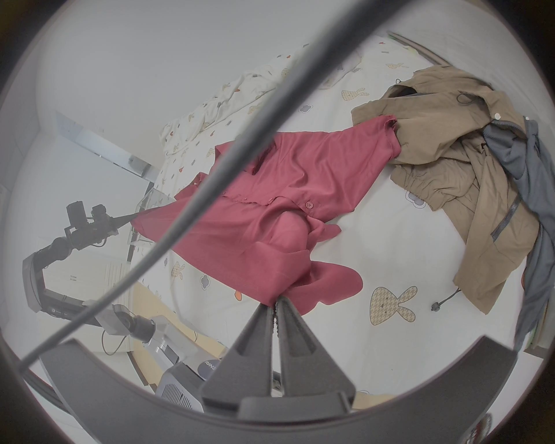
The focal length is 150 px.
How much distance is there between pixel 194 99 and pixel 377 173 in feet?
4.797

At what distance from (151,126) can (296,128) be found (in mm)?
1763

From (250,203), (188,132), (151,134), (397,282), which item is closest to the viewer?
(397,282)

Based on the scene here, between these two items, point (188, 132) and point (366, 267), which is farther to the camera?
point (188, 132)

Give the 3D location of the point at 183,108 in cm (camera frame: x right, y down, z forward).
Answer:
(-83.3, -102.0, 99.8)

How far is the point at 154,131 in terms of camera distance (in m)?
1.211

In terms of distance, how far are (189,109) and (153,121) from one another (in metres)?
0.511

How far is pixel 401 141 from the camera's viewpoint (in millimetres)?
194

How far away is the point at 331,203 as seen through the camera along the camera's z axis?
10.18 inches

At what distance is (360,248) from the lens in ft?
0.752

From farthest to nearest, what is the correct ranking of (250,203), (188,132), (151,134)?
(151,134) > (188,132) > (250,203)

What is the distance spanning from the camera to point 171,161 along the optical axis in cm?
98.5

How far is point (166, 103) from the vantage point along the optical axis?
3.036ft

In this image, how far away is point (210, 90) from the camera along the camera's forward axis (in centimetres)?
87.0

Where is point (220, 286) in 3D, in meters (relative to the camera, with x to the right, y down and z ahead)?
(-0.144, 0.164, 0.353)

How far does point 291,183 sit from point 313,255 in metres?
0.156

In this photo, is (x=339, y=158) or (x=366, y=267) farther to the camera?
(x=339, y=158)

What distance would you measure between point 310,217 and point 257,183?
0.196 meters

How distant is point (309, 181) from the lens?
30.4cm

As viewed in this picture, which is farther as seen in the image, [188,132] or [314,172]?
[188,132]

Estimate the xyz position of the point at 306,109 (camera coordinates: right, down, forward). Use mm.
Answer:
(94, -357, 402)

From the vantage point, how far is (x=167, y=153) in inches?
41.65

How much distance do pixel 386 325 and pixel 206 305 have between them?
1.367 feet
